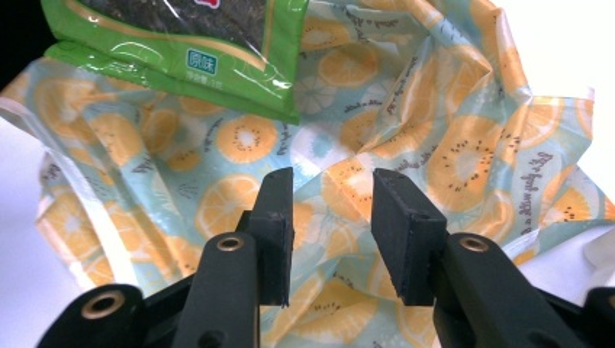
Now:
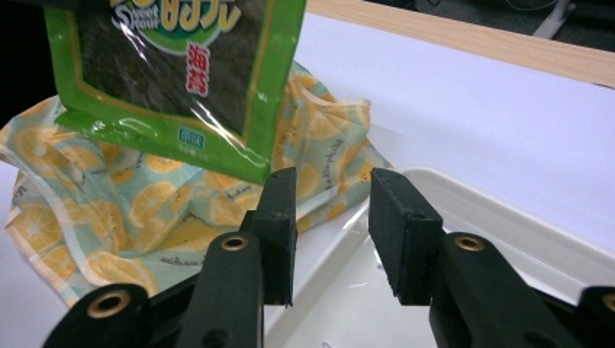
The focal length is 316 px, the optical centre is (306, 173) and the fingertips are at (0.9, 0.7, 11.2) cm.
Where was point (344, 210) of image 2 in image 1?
[531, 257]
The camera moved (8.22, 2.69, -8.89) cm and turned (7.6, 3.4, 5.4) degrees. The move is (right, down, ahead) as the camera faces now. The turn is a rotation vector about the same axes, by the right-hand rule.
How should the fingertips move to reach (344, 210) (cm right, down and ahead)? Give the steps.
Match in image 1: (531, 257)
Lens distortion: small
With the camera's turn undone = (531, 257) rotated by (-7.6, -3.4, -5.4) degrees = (521, 278)
Parallax in x = 521 - 344 = 177 px
Pixels from centre = 521 - 306 = 215 px
Depth = (focal length * move right - pixels from centre * move ahead) / parallax = (316 * 8.22 - 215 * (-8.89)) / 177 = (2597.52 - (-1911.35)) / 177 = 4508.87 / 177 = 25.5 cm
Right of the camera = (x - centre x) * depth / focal length = (344 - 306) * 25.5 / 316 = 3.1 cm
Down from the camera = (y - centre y) * depth / focal length = (210 - 173) * 25.5 / 316 = 3.0 cm
From the fingertips = (right, down, depth) - fingertips = (3.1, 3.0, 25.5) - (0.9, 0.7, 11.2) = (2.2, 2.3, 14.3) cm
Between the fingers? no
